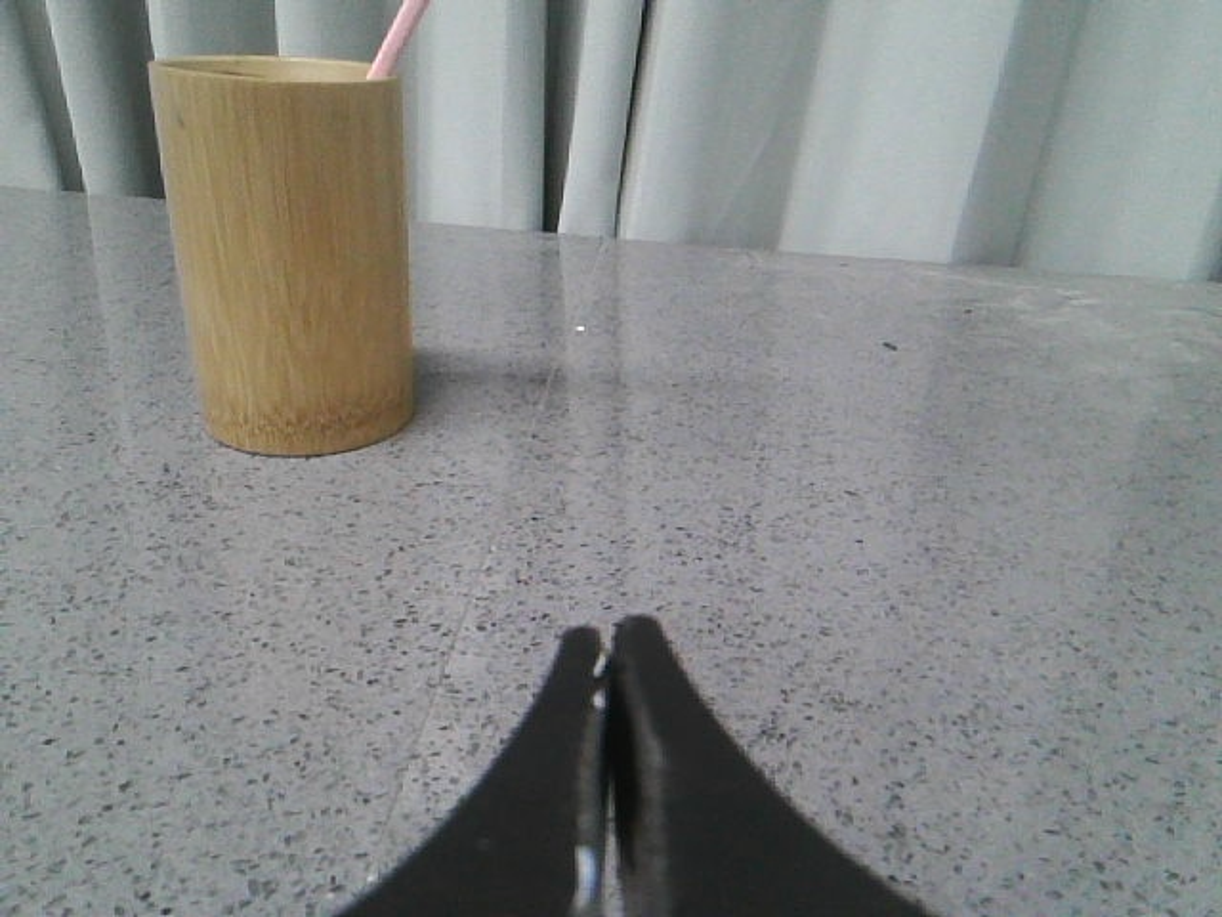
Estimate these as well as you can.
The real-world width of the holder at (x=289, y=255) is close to 75 millimetres.
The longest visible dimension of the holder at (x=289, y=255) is 146 millimetres.
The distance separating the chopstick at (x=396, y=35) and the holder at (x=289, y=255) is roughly 81 millimetres.
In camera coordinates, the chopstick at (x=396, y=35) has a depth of 313 millimetres.
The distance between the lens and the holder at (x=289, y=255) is 306 millimetres.
